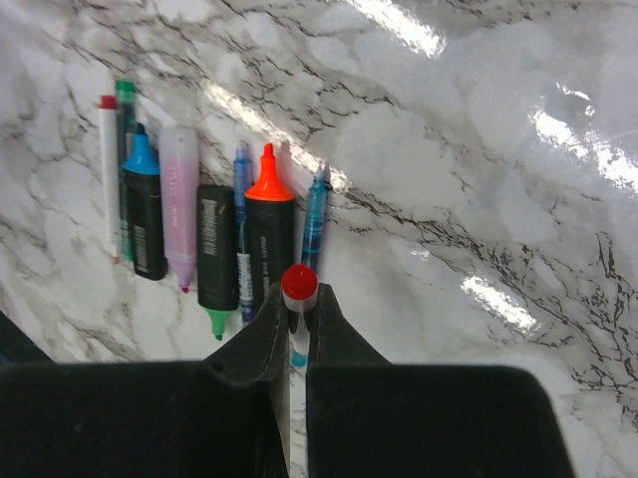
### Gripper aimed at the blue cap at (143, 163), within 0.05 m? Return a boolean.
false

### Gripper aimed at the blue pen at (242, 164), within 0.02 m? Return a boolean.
false

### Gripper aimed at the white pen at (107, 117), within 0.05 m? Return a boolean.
false

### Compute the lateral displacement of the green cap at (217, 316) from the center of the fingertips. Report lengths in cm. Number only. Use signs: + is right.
-5.8

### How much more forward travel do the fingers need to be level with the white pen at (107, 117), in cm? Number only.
12.3

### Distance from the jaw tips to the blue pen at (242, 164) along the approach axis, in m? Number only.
0.085

